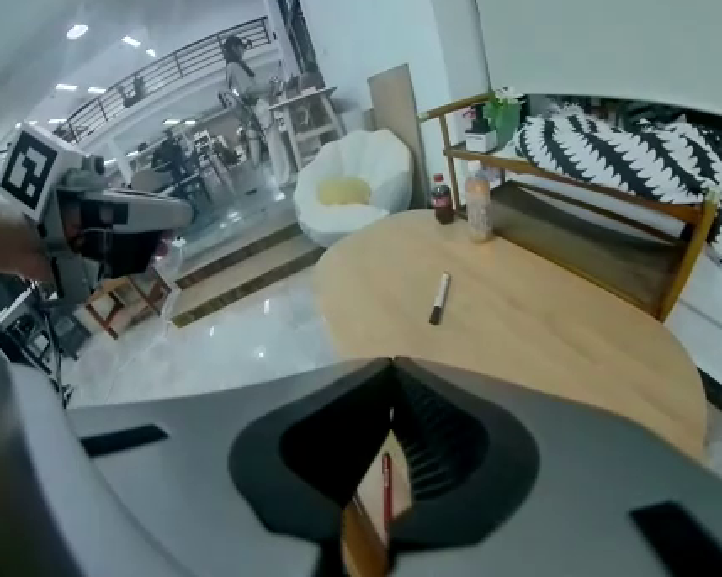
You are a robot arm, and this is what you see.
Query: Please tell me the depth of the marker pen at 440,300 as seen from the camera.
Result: approximately 543 millimetres
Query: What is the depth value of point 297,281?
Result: approximately 1664 millimetres
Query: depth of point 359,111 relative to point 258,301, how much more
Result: approximately 247 millimetres
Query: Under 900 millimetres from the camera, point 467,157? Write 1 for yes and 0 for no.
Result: 1
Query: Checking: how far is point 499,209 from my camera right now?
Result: approximately 767 millimetres
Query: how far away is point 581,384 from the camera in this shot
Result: approximately 318 millimetres
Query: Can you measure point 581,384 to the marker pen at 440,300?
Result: approximately 314 millimetres
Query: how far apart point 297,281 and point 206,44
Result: approximately 5565 millimetres
